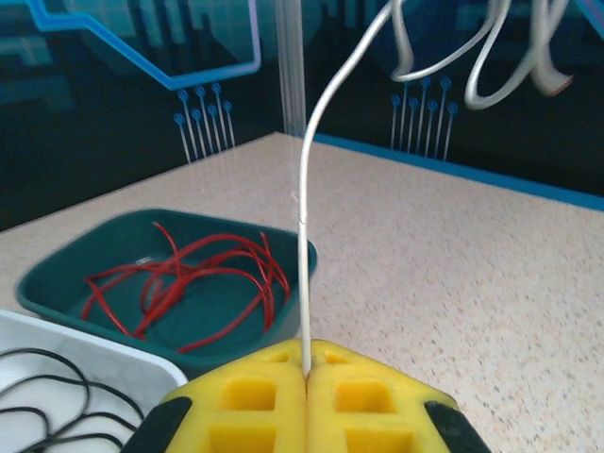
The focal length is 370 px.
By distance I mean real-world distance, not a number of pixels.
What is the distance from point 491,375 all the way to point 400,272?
0.138 metres

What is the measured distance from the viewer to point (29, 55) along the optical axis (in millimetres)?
488

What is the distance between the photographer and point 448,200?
1.733 ft

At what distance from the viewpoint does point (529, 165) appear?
22.78 inches

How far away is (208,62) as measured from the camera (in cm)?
68.0

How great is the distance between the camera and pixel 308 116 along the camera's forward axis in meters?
0.853

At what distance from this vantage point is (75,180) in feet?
1.880

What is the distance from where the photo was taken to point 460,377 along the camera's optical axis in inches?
11.14

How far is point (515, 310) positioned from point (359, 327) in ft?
0.484

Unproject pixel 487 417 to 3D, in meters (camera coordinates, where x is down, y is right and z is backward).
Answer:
(0.134, 0.130, -0.254)

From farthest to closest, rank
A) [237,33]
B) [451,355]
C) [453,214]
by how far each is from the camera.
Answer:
1. [237,33]
2. [453,214]
3. [451,355]

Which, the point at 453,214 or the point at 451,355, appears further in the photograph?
the point at 453,214

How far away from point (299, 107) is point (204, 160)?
264 mm

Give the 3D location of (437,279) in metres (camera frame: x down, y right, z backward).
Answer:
(0.056, 0.141, -0.382)

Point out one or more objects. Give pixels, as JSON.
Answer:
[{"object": "white cable", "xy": [304, 237]}]

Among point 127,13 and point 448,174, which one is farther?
point 448,174

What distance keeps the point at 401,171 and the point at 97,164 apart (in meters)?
0.503

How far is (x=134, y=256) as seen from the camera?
41.8 cm
